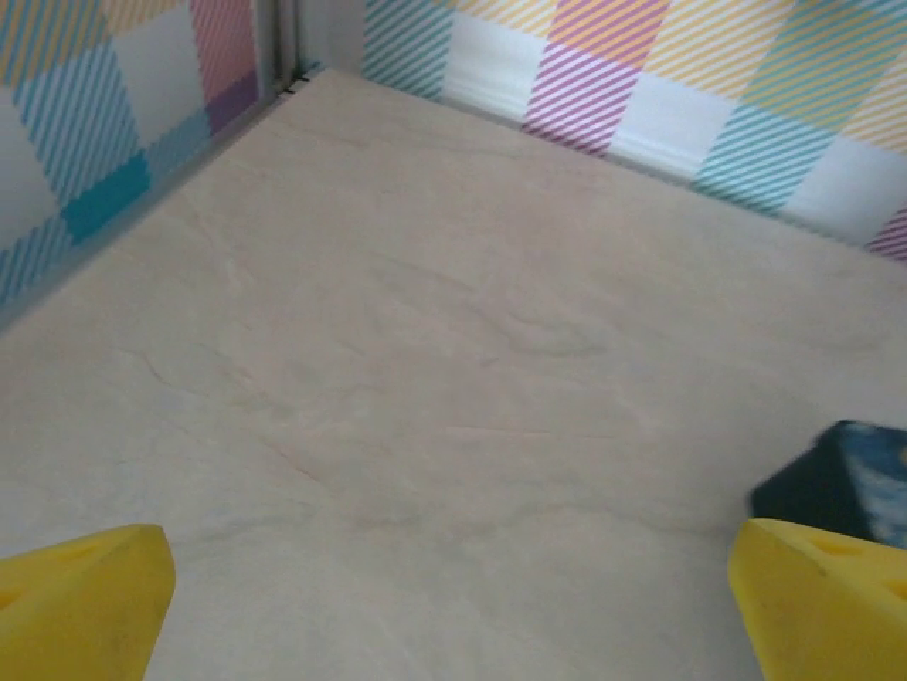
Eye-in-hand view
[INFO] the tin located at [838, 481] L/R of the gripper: right
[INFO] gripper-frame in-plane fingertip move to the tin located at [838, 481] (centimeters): 18 right and 10 down
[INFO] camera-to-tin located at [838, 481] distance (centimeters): 26
